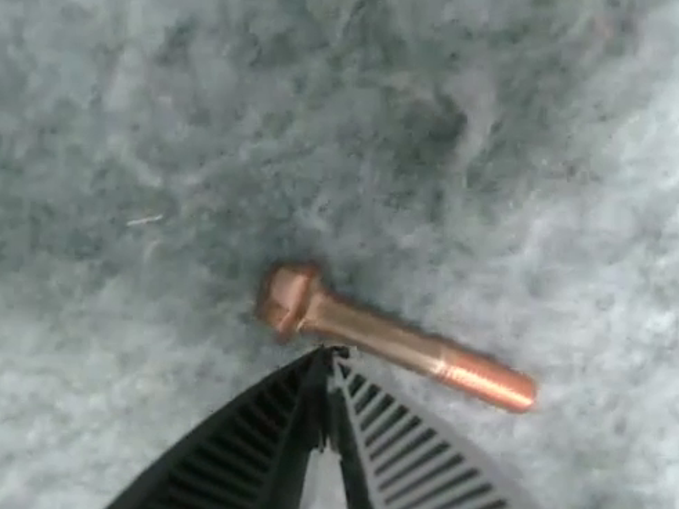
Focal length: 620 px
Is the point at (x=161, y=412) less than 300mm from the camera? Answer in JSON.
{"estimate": true}
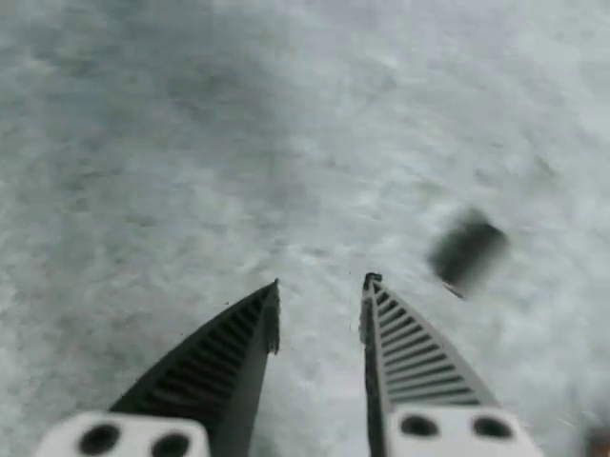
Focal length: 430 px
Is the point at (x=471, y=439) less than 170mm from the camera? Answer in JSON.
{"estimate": true}
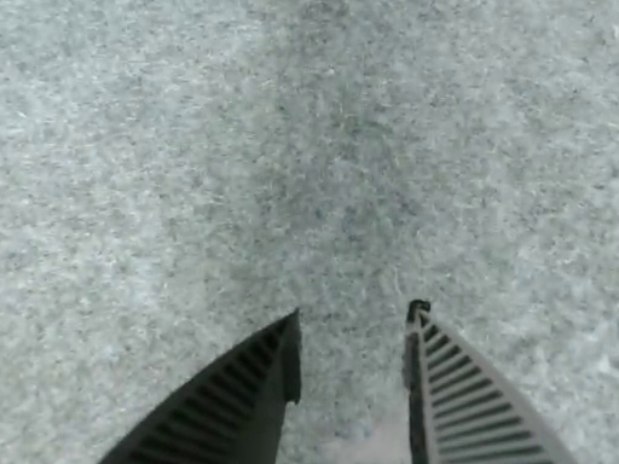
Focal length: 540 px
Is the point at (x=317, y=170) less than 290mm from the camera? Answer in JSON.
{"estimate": true}
